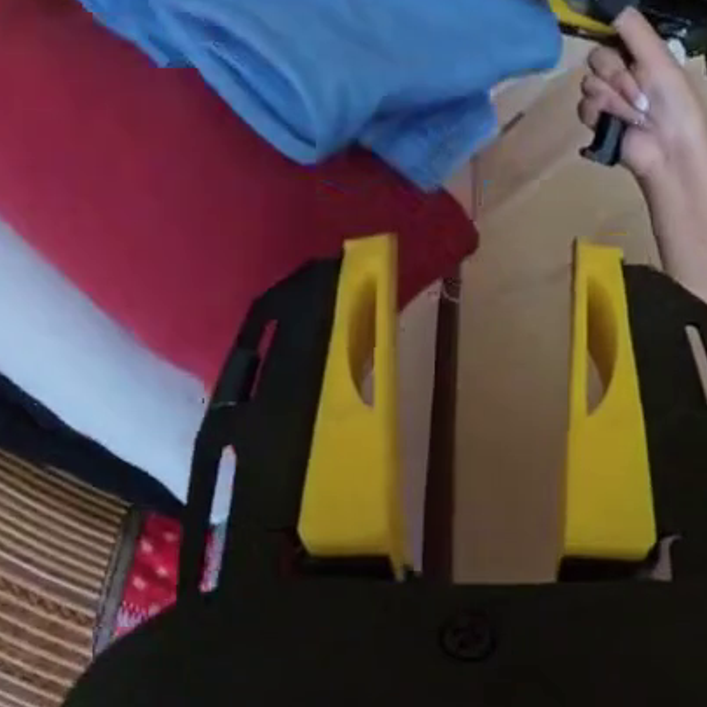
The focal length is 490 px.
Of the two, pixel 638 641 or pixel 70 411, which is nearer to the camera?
pixel 638 641

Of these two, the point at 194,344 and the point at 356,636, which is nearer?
the point at 356,636

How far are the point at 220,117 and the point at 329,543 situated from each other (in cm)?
18.3

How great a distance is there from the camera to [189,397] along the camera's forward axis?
0.764ft

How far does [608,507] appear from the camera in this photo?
66mm

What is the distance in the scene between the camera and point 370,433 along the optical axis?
0.082 metres

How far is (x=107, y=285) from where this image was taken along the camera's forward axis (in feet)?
0.646

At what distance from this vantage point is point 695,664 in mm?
42

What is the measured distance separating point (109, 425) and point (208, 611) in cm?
18.9

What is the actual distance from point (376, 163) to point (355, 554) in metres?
0.192

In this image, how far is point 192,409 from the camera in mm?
235

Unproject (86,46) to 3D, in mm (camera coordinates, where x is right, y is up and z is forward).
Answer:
(-124, 121, 176)

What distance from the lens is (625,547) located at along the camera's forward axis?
6.1 cm

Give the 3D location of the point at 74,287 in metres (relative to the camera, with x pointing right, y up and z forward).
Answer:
(-0.127, 0.024, 0.210)

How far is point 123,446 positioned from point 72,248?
0.300ft

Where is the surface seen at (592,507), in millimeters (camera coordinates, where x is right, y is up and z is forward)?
(33, -24, 66)

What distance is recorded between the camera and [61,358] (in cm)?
21.2

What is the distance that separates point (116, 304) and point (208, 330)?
0.134 feet

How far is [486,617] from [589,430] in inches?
1.44

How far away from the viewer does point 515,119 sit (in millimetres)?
2038
